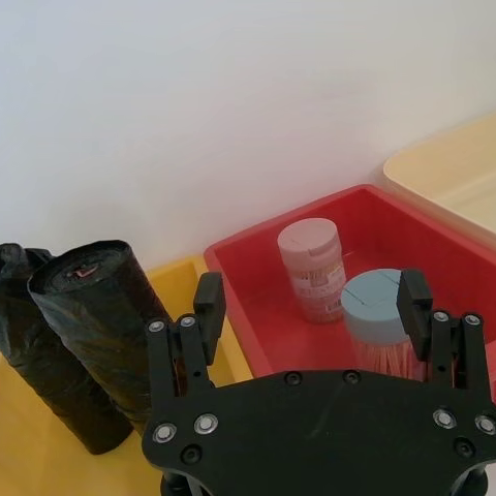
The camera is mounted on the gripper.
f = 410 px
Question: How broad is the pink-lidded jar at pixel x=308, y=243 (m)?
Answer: ~0.047m

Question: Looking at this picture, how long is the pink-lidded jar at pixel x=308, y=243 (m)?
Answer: ~0.094m

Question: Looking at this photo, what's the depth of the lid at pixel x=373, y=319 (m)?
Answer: ~0.243m

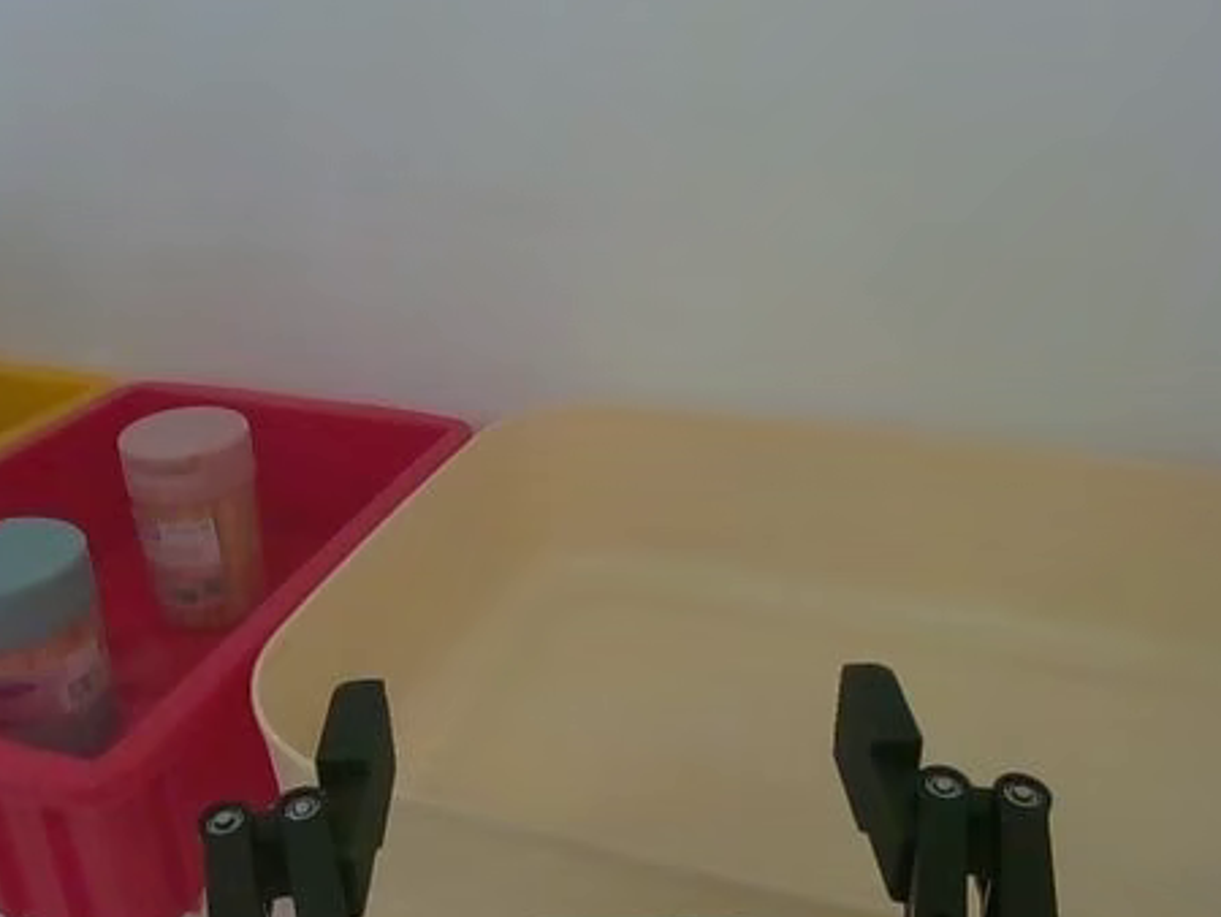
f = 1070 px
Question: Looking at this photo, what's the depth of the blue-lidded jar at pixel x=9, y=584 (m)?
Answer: ~0.313m

